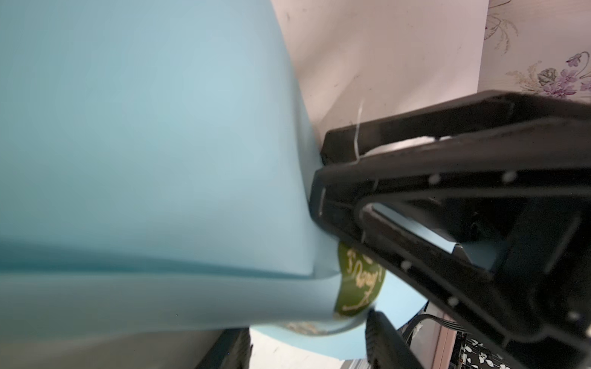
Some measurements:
- Pixel (268, 365) is how far from the camera?
A. 238 millimetres B. 53 millimetres C. 112 millimetres D. 25 millimetres
- C
- how far away is pixel (369, 3) from pixel (325, 22)
A. 12 millimetres B. 21 millimetres C. 35 millimetres
- C
- Which is the more faraway one, pixel (325, 22) or pixel (523, 32)?
A. pixel (523, 32) B. pixel (325, 22)
- A
- Along the viewing direction, how far away is pixel (369, 3)?
A. 179 millimetres B. 108 millimetres C. 65 millimetres D. 39 millimetres
- B
- At what distance from the camera does pixel (375, 257) appear?
A. 39 millimetres B. 79 millimetres
- B
- What's the distance from my viewpoint to pixel (208, 331)?
A. 86 millimetres B. 145 millimetres
- A
- Distance between pixel (208, 331) and pixel (268, 365) please
A. 82 millimetres B. 42 millimetres
- B
- What depth would a depth sensor at the camera report for pixel (182, 368)?
A. 188 millimetres B. 288 millimetres C. 123 millimetres D. 80 millimetres
- D
